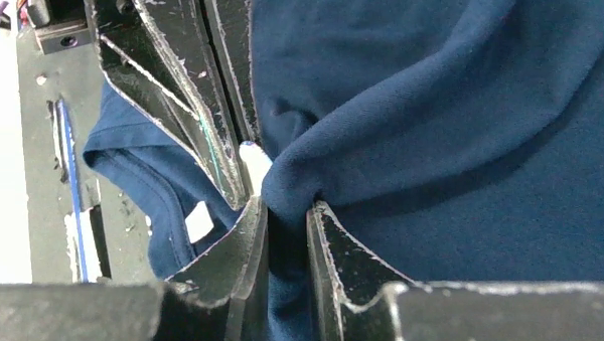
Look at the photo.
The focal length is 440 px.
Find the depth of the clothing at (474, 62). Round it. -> 17 cm.
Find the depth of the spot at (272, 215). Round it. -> 14 cm.
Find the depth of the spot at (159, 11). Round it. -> 12 cm.
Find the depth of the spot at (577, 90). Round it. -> 15 cm.
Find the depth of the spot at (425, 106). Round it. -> 17 cm.
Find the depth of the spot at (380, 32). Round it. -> 19 cm.
